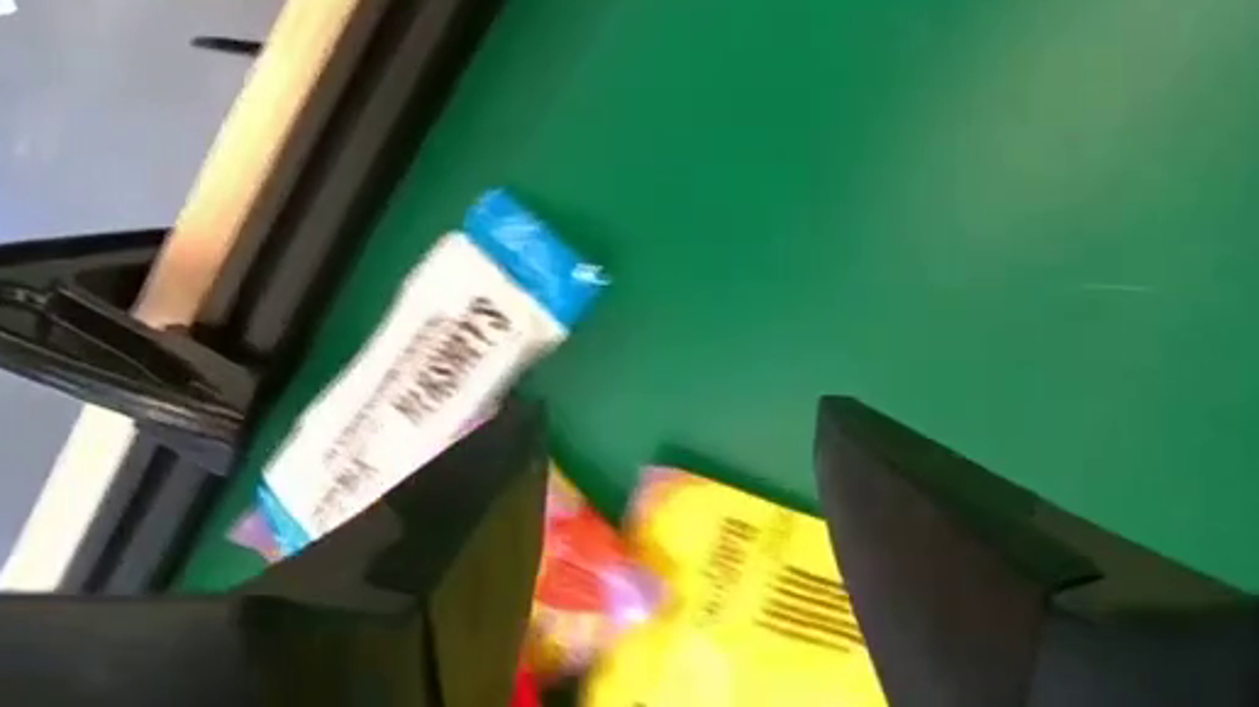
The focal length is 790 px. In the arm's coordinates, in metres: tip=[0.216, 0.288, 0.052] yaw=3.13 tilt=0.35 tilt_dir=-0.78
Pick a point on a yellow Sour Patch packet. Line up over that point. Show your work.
Yellow Sour Patch packet: pixel (747, 659)
Where the gripper would land: (738, 364)
Offset right in the image ≈ 0.004 m
Offset up in the image ≈ -0.063 m
Image right, in the arm's axes = (cos(yaw), sin(yaw)) = (cos(3.13), sin(3.13)) = (-1.000, 0.012)
Image up, in the arm's axes = (-sin(yaw), cos(yaw)) = (-0.012, -1.000)
Move = offset right * image right + offset up * image up = 0.004 * (-1.000, 0.012) + (-0.063) * (-0.012, -1.000) = (-0.003, 0.063) m
Goal = tip + move = (0.216, 0.288) + (-0.003, 0.063) = (0.213, 0.351) m
Distance to move = sqrt((-0.003)^2 + 0.063^2) = 0.063 m
Lined up to begin with (within 0.02 m)? 0.063 >= 0.02, so no
